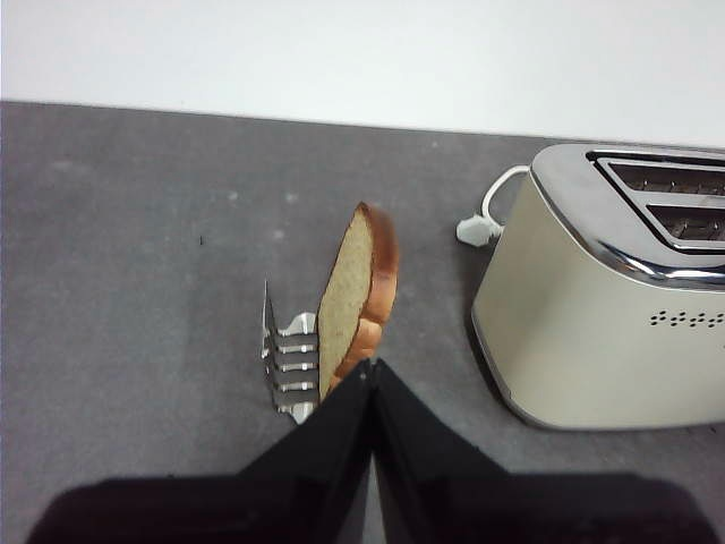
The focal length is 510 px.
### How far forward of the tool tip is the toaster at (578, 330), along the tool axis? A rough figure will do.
~8in

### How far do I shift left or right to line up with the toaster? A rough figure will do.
right: 5in

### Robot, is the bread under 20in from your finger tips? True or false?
true

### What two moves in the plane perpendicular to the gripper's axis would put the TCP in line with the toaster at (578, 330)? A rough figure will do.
right: 5in / down: 3in

